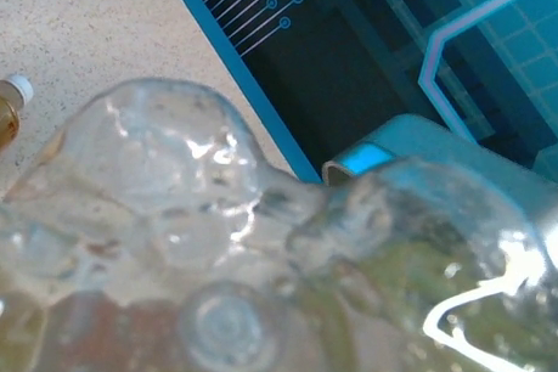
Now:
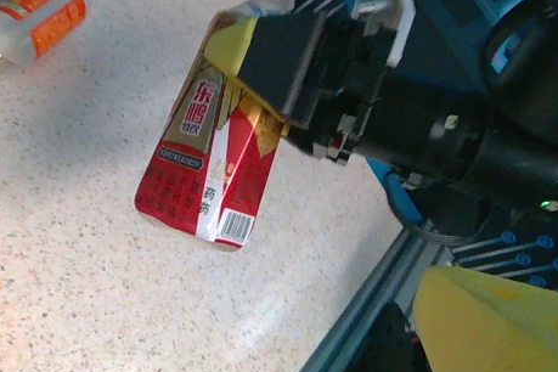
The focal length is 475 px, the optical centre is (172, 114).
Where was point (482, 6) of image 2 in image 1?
[411, 32]
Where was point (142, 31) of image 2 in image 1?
[59, 65]
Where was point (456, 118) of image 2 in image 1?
moved
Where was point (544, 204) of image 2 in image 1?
moved
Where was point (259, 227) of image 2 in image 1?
hidden
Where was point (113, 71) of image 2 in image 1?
[23, 112]
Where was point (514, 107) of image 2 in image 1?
moved
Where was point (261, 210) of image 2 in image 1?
hidden
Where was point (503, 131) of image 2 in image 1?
moved
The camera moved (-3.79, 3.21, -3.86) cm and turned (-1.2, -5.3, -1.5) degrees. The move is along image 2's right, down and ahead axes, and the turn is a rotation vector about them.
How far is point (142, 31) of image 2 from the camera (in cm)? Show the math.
In image 1: (59, 65)
Lens distortion: small
Without the rotation = (59, 65) rotated by (1.2, 5.3, 1.5) degrees = (106, 54)
Shift in x = 106 - 142 = -36 px
Pixels from centre = 106 - 172 = -66 px
Depth = (focal length × move right - pixels from centre × move ahead) / shift = (475 × (-3.79) - (-66) × (-3.86)) / (-36) = (-1800.25 - 254.76) / (-36) = -2055.01 / (-36) = 57.1 cm
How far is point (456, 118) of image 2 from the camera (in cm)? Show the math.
In image 1: it moved, so can't triangulate
Estimated depth ≈ 23.6 cm
